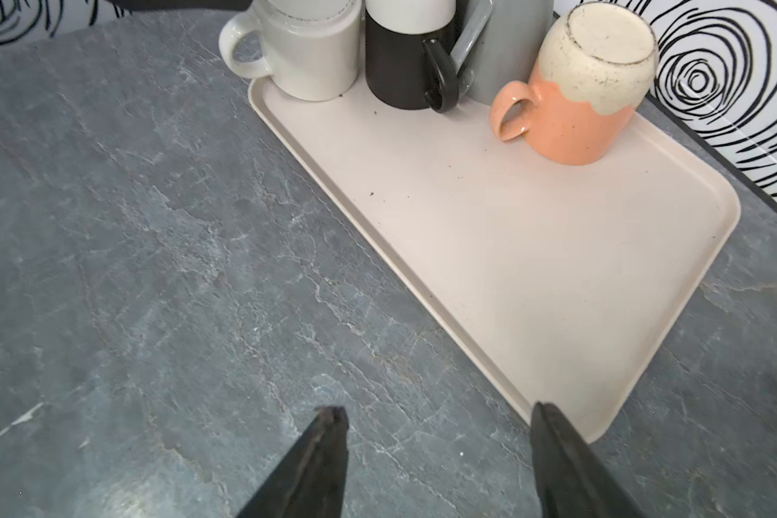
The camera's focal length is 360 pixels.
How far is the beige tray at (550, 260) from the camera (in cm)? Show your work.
Physical span ≈ 32.5 cm
Edges: (344, 95), (669, 330)
Span in the image = √((669 - 344)² + (330 - 95)²) = 401 px
Distance from the camera = focal length × physical span / span in the image = 360 × 32.5 / 401 = 29.2 cm
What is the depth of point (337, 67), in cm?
30.7
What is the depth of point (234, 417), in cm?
21.9
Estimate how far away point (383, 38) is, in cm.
29.4
